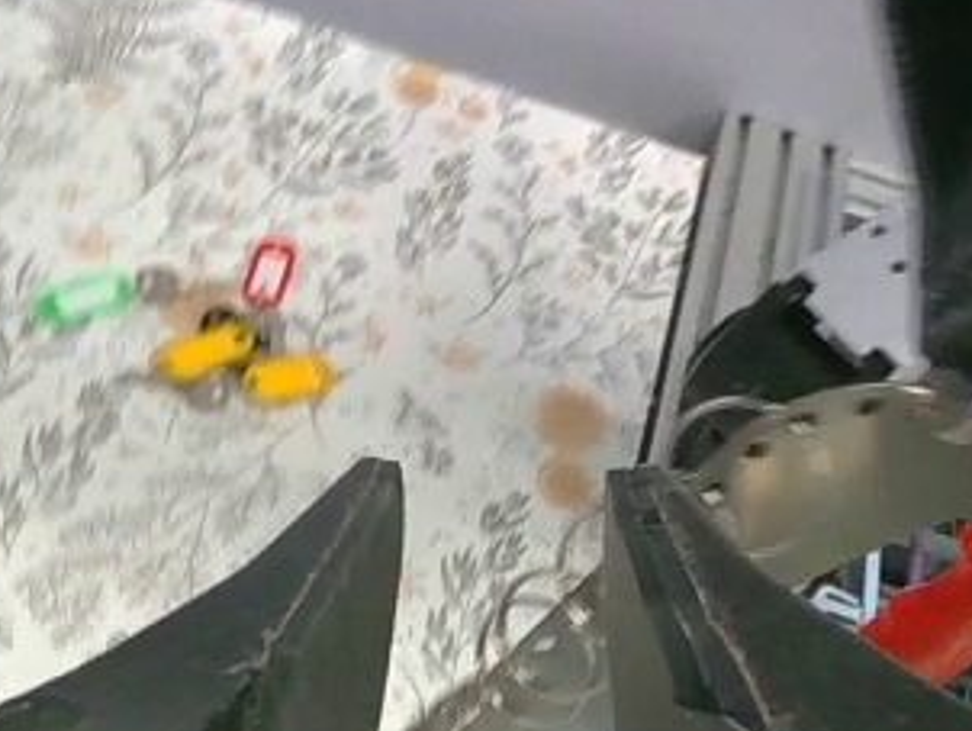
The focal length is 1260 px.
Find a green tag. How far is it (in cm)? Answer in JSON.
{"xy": [78, 301], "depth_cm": 63.6}
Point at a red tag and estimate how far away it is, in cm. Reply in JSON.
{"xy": [265, 291], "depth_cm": 66.6}
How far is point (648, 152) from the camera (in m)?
0.808
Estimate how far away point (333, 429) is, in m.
0.622
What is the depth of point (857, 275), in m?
0.522
